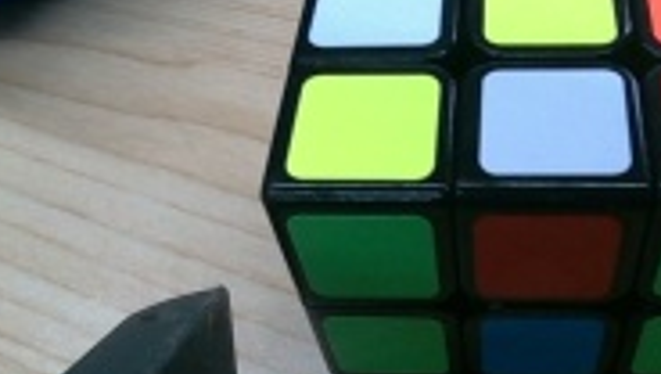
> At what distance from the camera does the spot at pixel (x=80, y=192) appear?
16.3 centimeters
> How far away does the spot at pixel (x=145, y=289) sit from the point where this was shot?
14.4 centimeters
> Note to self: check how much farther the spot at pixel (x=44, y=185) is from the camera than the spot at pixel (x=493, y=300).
8.2 centimeters
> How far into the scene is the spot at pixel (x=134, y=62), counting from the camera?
18.6 centimeters
